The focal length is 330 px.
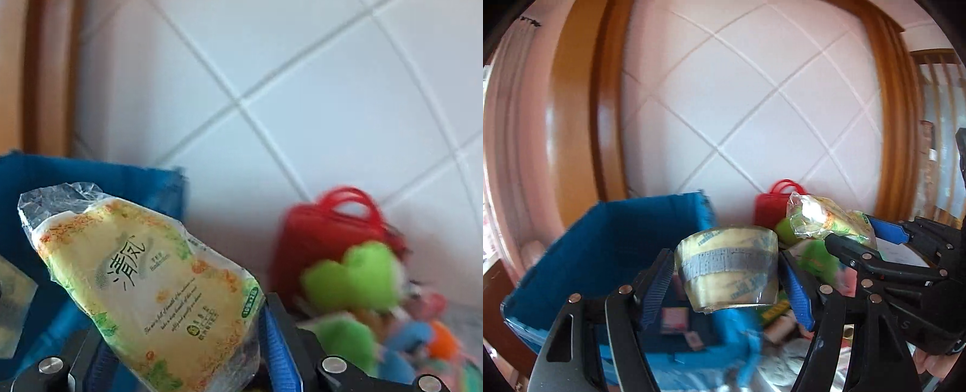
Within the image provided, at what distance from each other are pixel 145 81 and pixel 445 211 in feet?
2.863

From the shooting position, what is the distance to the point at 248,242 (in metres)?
0.897

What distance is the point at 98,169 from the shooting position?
2.119 ft

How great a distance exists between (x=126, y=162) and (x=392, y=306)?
0.733 metres

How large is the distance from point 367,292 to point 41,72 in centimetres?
89.9

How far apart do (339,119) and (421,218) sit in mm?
354

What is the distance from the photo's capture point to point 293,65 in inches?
29.41

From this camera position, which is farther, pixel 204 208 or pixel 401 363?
pixel 204 208

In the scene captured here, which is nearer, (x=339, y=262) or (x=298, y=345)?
(x=298, y=345)

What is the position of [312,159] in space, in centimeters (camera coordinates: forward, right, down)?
(81.3, 17.8, -8.8)

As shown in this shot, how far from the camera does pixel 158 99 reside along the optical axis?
0.804 meters

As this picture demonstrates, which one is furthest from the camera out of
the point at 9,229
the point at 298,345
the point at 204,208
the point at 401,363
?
the point at 204,208

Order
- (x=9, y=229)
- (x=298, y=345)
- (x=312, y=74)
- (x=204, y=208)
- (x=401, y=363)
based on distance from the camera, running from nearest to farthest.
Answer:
(x=298, y=345)
(x=401, y=363)
(x=9, y=229)
(x=312, y=74)
(x=204, y=208)

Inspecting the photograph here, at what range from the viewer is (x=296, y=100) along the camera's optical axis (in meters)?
0.772

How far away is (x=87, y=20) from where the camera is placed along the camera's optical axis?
2.449 ft

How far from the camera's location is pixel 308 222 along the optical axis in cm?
70.3

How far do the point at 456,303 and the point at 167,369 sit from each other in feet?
3.651

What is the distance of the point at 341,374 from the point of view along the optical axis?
73 millimetres

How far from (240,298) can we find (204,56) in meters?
0.755

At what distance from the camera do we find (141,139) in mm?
841

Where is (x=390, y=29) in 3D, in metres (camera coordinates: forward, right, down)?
(0.688, 0.373, -0.402)

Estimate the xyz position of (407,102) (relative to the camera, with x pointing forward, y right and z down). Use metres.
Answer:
(0.740, 0.419, -0.231)

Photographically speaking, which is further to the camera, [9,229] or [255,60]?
[255,60]
